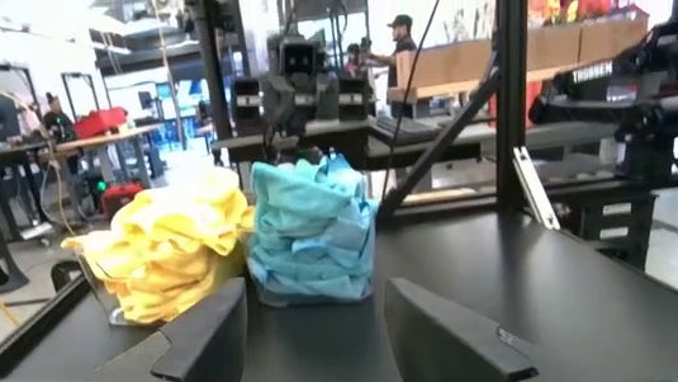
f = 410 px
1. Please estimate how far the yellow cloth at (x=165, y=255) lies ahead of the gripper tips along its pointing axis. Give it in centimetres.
33.1 centimetres
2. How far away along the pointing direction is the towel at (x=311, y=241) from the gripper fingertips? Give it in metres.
0.329 metres
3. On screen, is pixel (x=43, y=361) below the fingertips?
yes
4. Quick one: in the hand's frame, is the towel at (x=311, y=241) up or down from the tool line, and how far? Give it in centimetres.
11.0 centimetres down
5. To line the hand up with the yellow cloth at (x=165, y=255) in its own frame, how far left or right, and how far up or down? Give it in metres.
0.141 metres to the left, then 0.128 metres down
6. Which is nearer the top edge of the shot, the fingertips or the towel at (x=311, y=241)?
the towel at (x=311, y=241)
